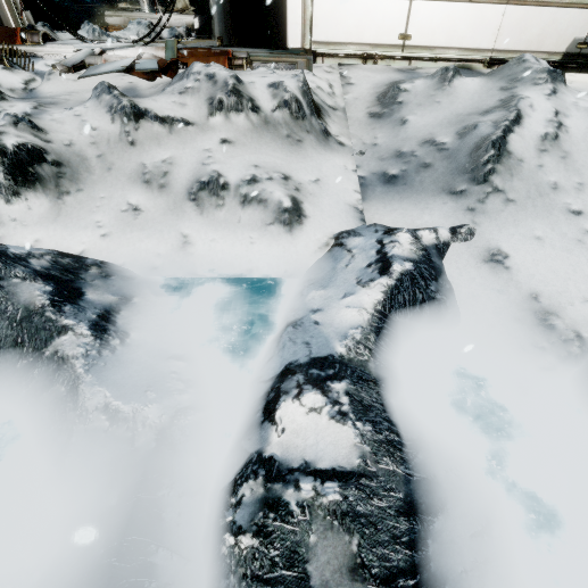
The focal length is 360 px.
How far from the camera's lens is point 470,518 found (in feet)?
6.73

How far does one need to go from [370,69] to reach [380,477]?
7574mm

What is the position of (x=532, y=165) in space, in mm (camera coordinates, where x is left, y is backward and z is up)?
(-2956, -4382, 1580)

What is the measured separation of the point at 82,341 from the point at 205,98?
352 centimetres

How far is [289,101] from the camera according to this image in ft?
16.2

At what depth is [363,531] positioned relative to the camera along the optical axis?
1727 millimetres

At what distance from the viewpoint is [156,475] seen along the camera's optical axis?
88.9 inches

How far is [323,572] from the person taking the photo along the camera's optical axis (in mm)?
1652

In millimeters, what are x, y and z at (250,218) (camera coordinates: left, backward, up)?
(464, -4069, 819)

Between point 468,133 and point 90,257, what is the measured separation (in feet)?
15.6

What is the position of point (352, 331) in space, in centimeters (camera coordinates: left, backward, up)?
(-47, -287, -30)

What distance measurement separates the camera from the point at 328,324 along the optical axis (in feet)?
9.74

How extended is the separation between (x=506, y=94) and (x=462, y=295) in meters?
3.72

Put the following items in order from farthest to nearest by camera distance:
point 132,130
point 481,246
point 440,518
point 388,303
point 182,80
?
point 182,80
point 132,130
point 481,246
point 388,303
point 440,518

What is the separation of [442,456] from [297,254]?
7.73ft

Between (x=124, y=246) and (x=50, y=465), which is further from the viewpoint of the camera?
(x=124, y=246)

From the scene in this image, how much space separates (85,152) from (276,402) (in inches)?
150

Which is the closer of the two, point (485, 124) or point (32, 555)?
point (32, 555)

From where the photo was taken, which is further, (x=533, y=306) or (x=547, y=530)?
(x=533, y=306)

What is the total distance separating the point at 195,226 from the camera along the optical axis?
4.04 meters

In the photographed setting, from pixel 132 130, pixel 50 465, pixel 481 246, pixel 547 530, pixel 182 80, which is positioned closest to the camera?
pixel 547 530

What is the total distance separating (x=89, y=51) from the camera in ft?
20.6

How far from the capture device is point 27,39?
6.75 m
